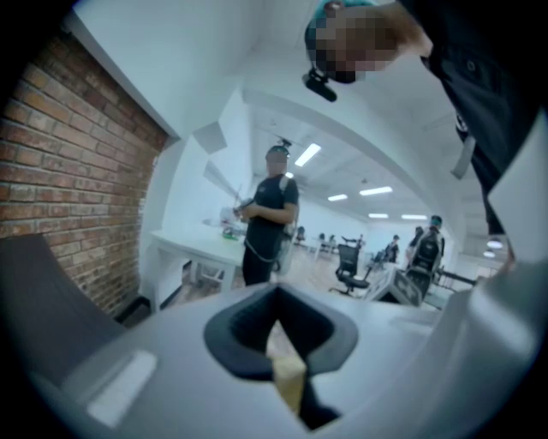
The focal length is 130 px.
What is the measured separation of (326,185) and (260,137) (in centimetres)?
309.3

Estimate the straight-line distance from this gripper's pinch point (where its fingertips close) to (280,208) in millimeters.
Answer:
848

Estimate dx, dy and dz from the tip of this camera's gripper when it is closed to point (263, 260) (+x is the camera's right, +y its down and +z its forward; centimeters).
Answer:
(-9.8, 24.3, 82.5)

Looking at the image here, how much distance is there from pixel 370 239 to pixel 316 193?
3.190m

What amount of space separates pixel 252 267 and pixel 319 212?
4.385m

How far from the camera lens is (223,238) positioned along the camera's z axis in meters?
1.075

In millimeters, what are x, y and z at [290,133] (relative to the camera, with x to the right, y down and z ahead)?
(352, -2014, 2629)

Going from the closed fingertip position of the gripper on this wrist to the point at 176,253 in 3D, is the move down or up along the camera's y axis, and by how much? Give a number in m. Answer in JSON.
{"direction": "down", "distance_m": 0.137}

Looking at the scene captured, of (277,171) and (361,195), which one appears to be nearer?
(277,171)

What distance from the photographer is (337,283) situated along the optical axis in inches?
102.95

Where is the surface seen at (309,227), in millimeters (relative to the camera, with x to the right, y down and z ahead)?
(1301, 271, 4808)

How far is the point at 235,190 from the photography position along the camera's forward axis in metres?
3.063

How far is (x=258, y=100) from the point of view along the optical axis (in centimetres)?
98.9

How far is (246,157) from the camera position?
9.995 ft

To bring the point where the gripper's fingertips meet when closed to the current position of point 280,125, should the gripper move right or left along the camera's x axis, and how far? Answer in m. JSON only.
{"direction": "right", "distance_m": 0.102}

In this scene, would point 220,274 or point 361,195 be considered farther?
point 361,195

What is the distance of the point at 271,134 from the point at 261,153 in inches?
45.52

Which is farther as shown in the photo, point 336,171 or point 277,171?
point 336,171

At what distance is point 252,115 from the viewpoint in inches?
85.42

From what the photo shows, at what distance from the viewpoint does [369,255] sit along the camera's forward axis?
4.529 m

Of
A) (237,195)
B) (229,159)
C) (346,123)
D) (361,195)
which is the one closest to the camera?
(346,123)

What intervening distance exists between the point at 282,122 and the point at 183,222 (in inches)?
104.53

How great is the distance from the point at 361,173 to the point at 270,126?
2761mm

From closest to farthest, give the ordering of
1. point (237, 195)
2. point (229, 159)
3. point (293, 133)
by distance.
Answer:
point (229, 159), point (293, 133), point (237, 195)

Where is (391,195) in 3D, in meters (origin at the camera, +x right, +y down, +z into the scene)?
(3.923, -0.861, 3.432)

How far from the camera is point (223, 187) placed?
2.361 metres

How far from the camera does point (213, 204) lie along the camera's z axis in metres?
2.146
